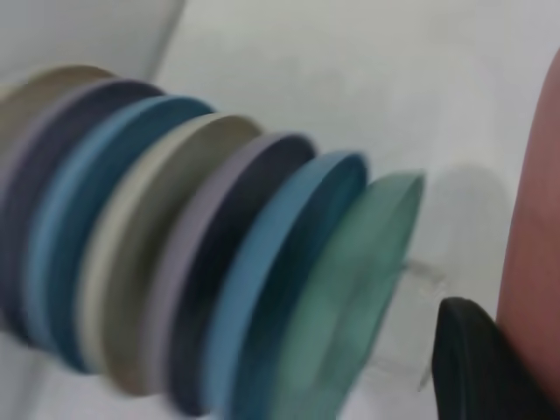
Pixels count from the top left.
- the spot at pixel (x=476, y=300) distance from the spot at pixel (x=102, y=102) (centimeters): 30.2
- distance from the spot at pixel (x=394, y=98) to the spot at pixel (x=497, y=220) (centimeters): 12.7
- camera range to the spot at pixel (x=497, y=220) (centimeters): 41.7
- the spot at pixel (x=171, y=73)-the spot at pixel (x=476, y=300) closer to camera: spot at pixel (x=476, y=300)
